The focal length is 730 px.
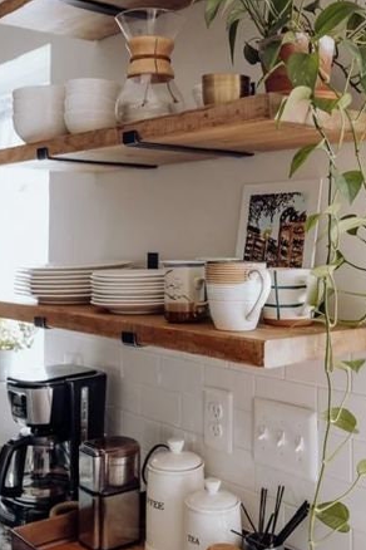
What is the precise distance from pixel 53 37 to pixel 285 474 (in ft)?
4.35

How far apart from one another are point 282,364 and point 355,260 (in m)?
0.28

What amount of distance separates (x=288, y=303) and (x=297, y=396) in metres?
0.26

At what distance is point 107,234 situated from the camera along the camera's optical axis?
178cm

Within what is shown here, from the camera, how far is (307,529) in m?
1.26

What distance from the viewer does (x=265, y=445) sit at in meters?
1.32

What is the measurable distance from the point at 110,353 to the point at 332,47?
3.10ft

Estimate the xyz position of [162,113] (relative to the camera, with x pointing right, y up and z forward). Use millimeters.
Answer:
(-35, 276, 1237)

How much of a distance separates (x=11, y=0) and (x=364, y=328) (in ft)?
3.19

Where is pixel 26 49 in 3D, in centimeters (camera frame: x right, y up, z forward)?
(-47, 67, 214)

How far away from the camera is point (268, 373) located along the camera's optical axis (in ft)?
4.32

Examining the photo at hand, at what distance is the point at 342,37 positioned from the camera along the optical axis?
106 centimetres

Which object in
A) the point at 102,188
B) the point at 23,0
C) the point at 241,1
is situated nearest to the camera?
the point at 241,1

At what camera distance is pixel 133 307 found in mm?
1319

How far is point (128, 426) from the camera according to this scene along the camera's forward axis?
5.50ft

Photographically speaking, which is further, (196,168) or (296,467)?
(196,168)

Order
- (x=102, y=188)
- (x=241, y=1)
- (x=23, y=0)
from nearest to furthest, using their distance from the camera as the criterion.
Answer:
(x=241, y=1) < (x=23, y=0) < (x=102, y=188)

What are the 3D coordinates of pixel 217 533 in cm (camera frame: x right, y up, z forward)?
(6, -42, 123)

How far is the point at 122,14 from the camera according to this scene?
1.28 metres

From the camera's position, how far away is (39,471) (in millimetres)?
1634

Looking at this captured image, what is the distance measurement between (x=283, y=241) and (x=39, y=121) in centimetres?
56

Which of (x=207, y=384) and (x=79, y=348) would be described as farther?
(x=79, y=348)
